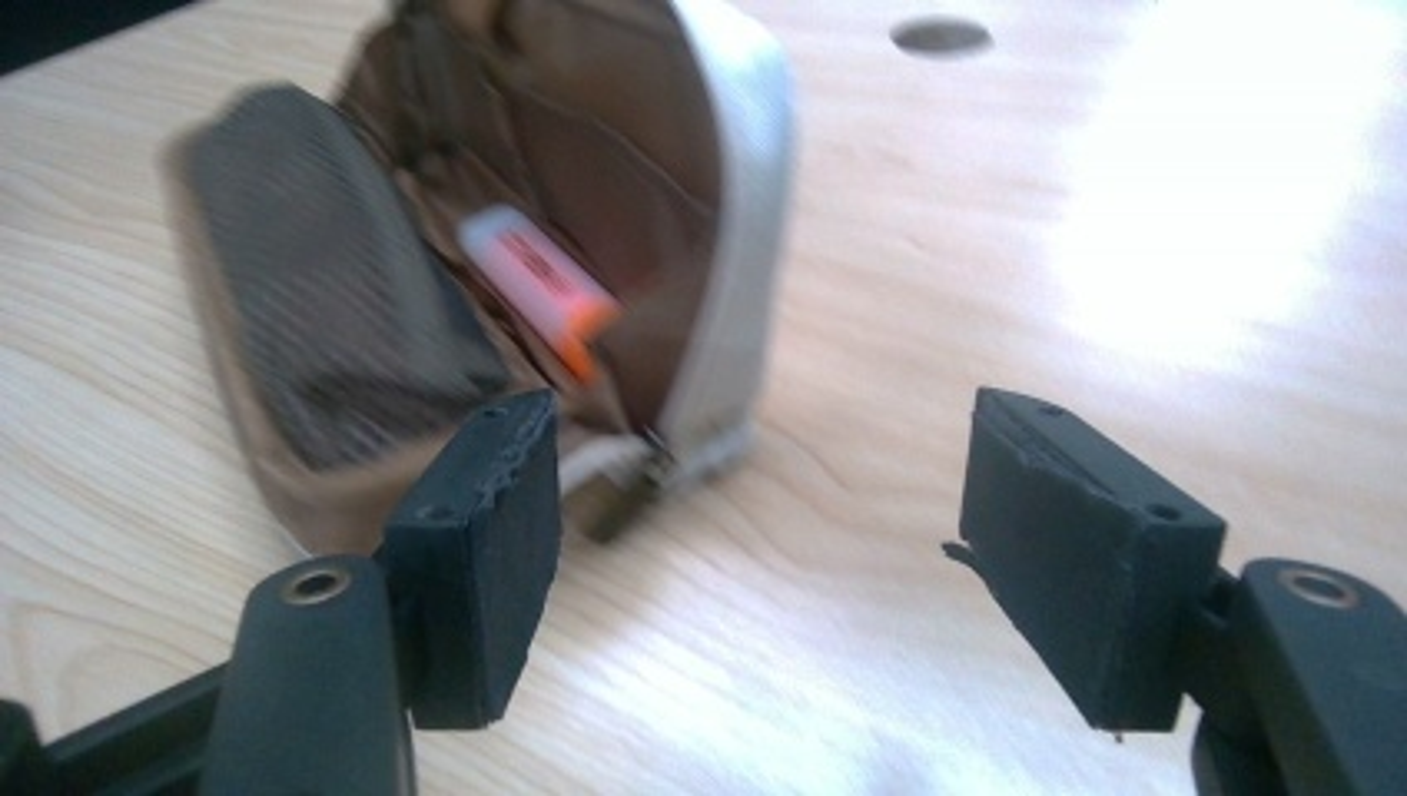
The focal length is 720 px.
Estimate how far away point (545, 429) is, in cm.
9.1
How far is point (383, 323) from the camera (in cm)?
18.6
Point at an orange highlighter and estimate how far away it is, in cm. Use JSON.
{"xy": [535, 273], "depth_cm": 23.2}
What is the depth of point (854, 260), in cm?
24.8
